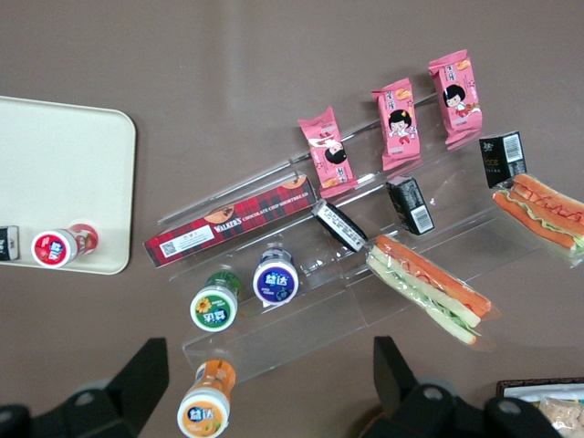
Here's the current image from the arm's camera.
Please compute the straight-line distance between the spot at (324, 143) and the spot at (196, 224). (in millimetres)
211 mm.
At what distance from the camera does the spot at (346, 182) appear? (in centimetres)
51.9 cm.
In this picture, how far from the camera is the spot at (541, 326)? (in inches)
24.6 in.
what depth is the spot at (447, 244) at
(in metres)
0.596 m.
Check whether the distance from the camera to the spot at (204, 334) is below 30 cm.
No.
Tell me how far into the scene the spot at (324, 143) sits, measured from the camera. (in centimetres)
50.3 cm.
